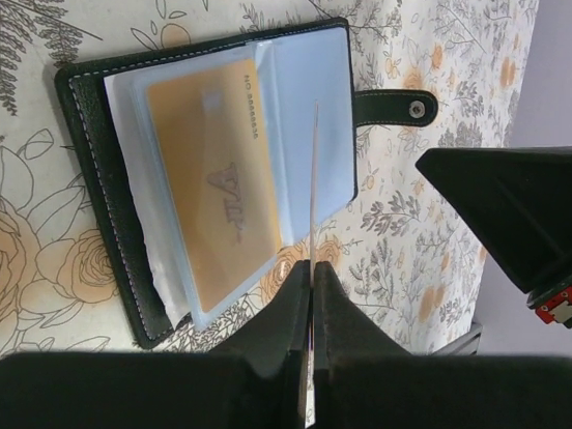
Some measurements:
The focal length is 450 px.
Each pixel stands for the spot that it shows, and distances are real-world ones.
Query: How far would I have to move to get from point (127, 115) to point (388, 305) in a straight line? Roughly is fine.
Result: 0.28 m
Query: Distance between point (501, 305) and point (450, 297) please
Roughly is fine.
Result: The distance is about 0.23 m.
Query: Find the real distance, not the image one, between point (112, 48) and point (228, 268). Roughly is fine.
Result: That's roughly 0.09 m.
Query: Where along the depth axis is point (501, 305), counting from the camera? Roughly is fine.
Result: It's 0.69 m away.
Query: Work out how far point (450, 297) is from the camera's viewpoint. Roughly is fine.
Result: Somewhere near 0.52 m.
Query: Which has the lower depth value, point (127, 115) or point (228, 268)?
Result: Point (127, 115) is closer to the camera.
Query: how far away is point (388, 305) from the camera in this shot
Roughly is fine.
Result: Maybe 0.37 m.
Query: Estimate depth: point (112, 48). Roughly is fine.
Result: Its depth is about 0.14 m.
